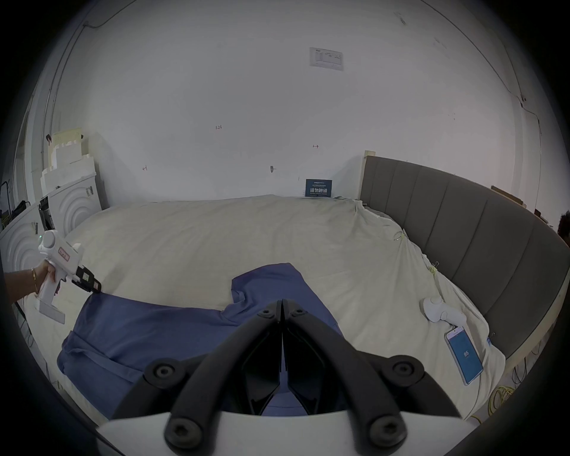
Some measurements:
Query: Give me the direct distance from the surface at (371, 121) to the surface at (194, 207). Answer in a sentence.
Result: The segment joining the surface at (371, 121) and the surface at (194, 207) has a length of 124.1 cm.
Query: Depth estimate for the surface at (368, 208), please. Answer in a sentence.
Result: The scene depth at the surface at (368, 208) is 82.5 cm.
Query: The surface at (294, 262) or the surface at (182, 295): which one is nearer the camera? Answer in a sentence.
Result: Of the surface at (294, 262) and the surface at (182, 295), the lower depth value goes to the surface at (182, 295).
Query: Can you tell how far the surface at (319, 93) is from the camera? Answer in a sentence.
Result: Measured from the camera, the surface at (319, 93) is 81.2 cm away.
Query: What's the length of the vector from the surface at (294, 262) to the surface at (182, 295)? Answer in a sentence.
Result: The distance from the surface at (294, 262) to the surface at (182, 295) is 30.5 cm.
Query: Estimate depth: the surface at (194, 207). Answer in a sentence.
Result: The z-distance from the camera to the surface at (194, 207) is 85.9 cm.
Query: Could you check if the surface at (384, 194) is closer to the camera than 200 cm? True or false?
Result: true
